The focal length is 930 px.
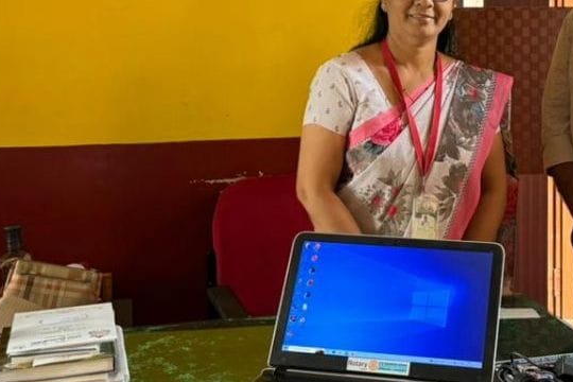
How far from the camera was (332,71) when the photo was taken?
185cm

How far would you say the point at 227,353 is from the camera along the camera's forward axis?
1604 millimetres

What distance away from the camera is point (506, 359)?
4.86ft

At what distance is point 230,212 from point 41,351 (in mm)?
1041

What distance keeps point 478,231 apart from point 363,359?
573mm

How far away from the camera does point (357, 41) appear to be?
267cm

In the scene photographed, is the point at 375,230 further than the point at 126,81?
No

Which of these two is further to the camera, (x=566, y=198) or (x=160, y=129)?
(x=160, y=129)

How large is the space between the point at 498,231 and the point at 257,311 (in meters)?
0.79

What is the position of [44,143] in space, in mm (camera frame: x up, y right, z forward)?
(131, -645, 2623)

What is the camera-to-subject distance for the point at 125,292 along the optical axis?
2711 millimetres

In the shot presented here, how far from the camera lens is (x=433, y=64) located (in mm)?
1861

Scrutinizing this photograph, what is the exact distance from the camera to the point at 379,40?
1912 millimetres

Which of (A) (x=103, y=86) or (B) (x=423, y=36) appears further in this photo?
(A) (x=103, y=86)

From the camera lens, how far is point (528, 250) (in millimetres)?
3518

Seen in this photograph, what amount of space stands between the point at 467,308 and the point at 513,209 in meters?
1.26

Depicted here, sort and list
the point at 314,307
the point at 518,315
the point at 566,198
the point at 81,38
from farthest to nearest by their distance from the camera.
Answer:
1. the point at 81,38
2. the point at 566,198
3. the point at 518,315
4. the point at 314,307

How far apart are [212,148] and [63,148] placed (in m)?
0.40

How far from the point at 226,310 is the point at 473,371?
96cm

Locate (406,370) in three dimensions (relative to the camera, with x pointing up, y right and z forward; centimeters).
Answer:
(-26, 17, 133)

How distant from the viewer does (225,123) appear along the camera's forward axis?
267cm

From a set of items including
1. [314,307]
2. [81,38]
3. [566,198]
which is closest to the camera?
[314,307]

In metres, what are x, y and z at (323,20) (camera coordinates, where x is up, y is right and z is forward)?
(0.49, 0.11, 2.66)
